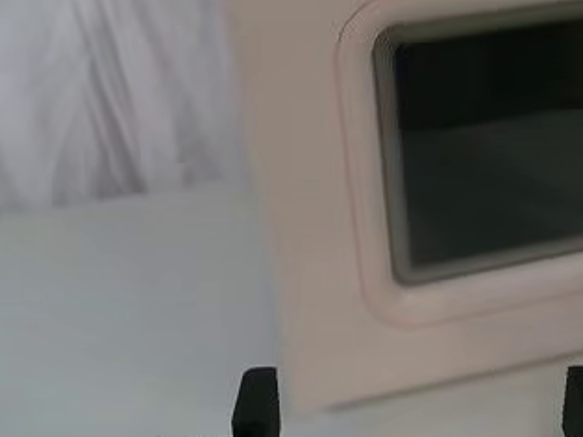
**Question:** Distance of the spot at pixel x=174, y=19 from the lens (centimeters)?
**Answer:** 63.3 centimeters.

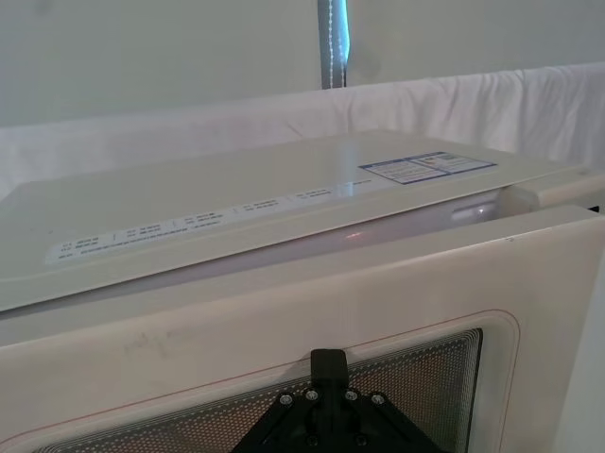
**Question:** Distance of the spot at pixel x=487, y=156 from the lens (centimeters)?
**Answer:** 32.6 centimeters.

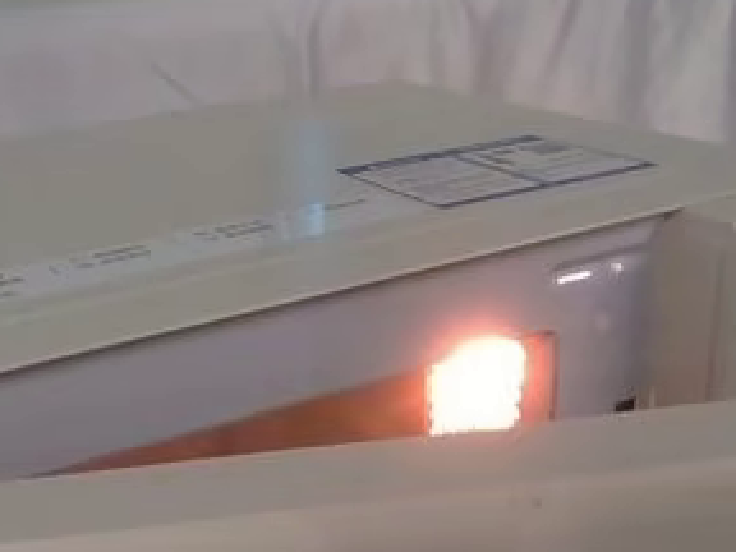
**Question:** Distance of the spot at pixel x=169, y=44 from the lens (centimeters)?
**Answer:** 57.3 centimeters.

